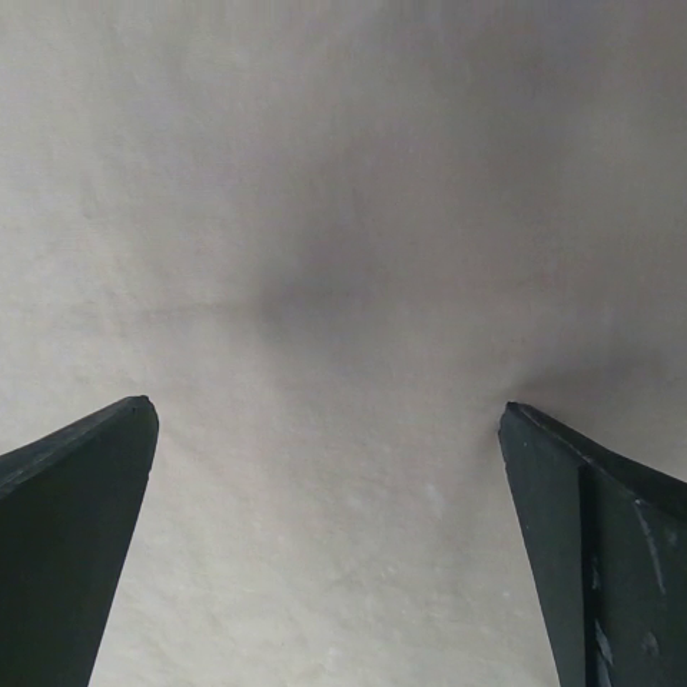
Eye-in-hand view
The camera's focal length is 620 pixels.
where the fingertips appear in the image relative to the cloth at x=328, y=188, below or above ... below
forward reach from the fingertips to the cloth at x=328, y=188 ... 4 cm
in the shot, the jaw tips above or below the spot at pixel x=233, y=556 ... above
